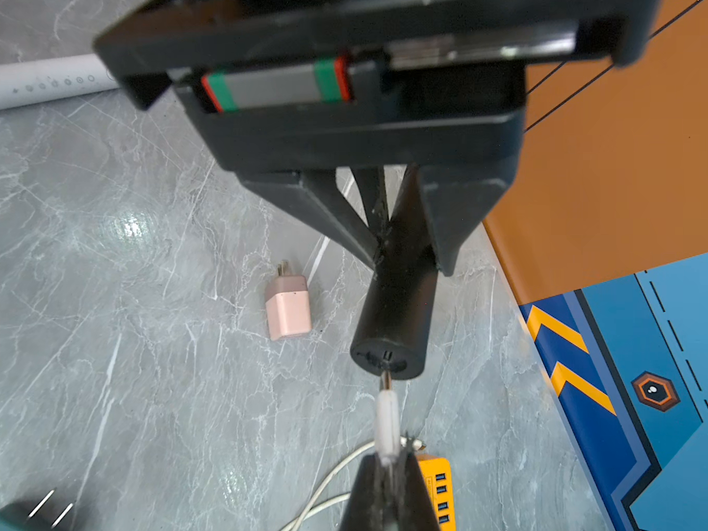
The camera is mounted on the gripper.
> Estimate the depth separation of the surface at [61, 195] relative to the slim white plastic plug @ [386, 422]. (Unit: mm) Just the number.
186
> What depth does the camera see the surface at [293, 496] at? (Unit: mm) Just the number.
284
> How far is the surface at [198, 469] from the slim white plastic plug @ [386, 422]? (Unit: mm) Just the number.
232
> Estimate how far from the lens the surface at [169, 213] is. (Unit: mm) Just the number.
307
